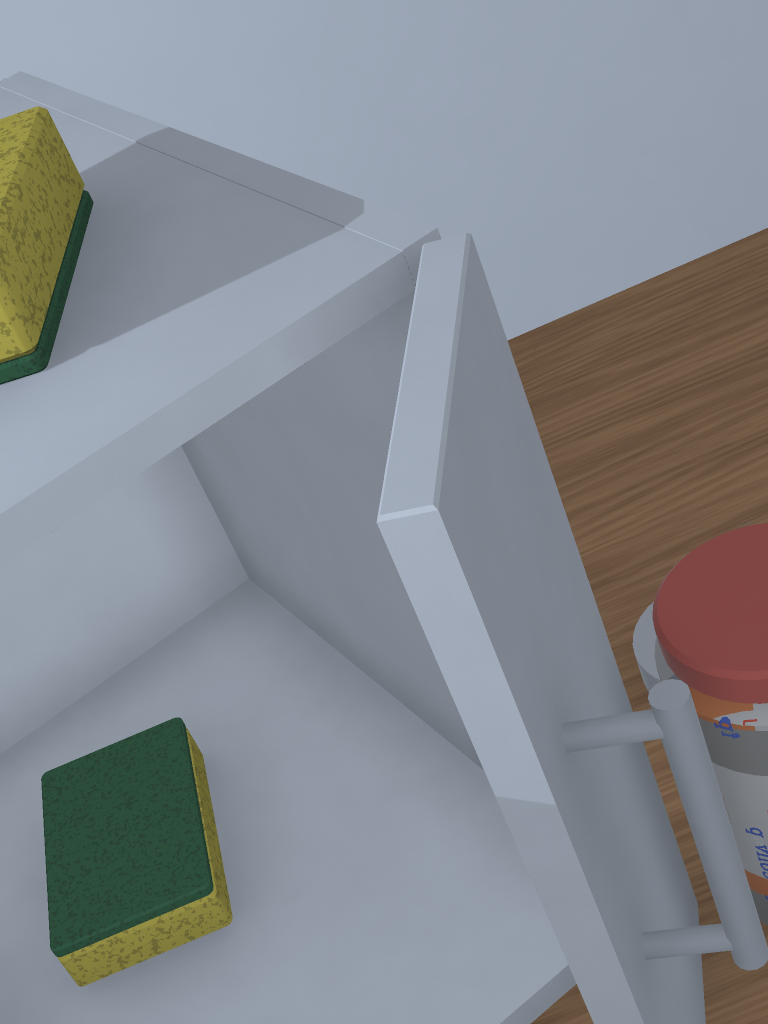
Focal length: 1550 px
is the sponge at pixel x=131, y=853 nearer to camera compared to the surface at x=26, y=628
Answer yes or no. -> Yes
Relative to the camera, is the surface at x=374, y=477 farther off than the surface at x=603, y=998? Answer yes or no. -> Yes
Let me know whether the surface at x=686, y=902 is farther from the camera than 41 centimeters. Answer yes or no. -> Yes
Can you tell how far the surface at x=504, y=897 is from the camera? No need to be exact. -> The depth is 62 centimeters.
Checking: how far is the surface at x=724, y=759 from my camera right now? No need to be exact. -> About 52 centimeters from the camera.
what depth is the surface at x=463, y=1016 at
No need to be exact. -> Maybe 58 centimeters.
